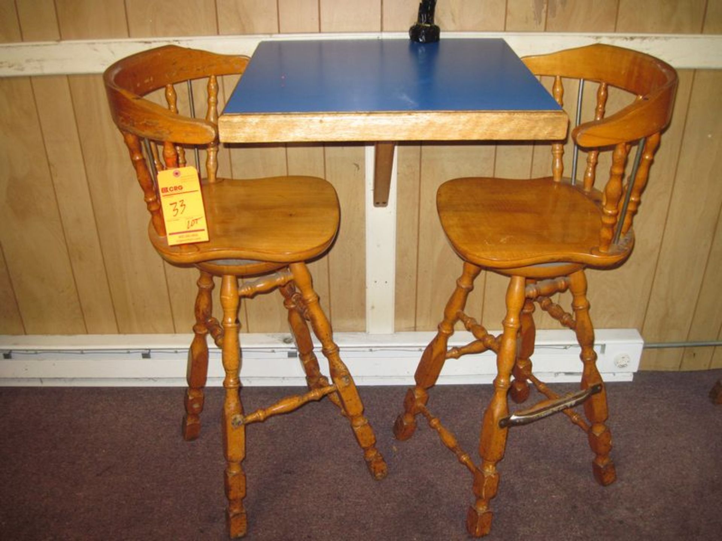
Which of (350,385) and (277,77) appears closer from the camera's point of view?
(277,77)

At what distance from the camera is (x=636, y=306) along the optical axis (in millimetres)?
1994

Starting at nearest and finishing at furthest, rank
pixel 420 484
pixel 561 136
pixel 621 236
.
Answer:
pixel 561 136, pixel 621 236, pixel 420 484

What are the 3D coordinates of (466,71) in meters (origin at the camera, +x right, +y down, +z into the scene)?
(0.21, -0.40, 1.30)

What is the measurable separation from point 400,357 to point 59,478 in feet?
3.22

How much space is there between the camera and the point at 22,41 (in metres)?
1.63

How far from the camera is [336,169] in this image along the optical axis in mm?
1779

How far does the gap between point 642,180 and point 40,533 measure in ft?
5.07

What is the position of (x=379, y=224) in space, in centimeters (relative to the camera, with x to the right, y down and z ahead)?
(5, -13, 180)

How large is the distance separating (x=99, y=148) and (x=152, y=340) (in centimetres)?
59

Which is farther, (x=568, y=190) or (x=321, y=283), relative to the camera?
(x=321, y=283)

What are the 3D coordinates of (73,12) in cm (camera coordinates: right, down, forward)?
(-70, -63, 160)

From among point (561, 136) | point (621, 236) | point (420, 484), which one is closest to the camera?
point (561, 136)

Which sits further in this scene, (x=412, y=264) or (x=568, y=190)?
(x=412, y=264)

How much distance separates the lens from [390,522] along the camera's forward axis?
1.57 metres

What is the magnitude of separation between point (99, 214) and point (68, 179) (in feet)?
0.41

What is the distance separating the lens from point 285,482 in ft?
5.55

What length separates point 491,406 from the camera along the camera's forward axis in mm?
1454

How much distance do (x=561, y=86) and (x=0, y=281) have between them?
5.50 ft

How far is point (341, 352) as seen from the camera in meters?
1.95

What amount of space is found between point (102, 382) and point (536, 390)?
1354 mm

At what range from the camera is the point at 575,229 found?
1.40 meters

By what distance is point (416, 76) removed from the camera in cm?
127
